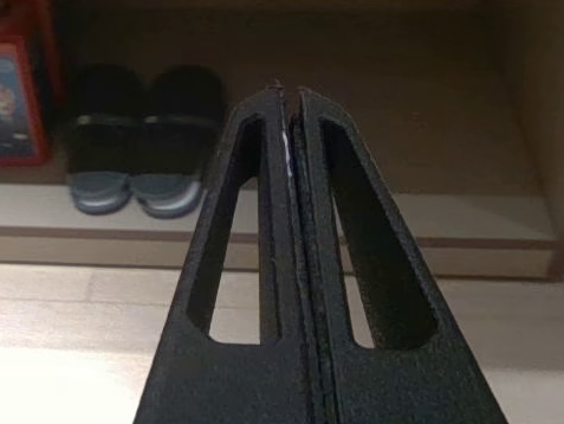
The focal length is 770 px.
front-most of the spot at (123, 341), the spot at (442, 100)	spot at (123, 341)
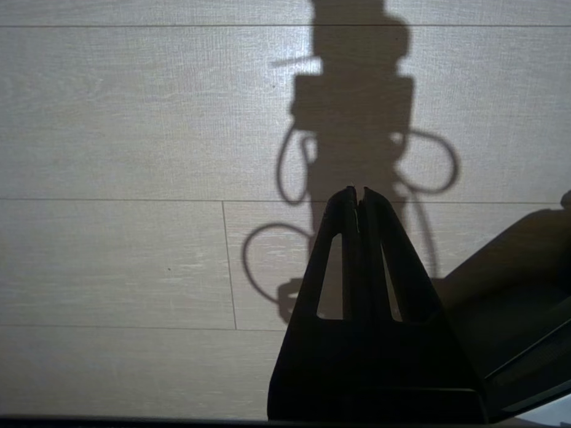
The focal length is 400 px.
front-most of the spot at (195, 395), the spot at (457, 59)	spot at (457, 59)
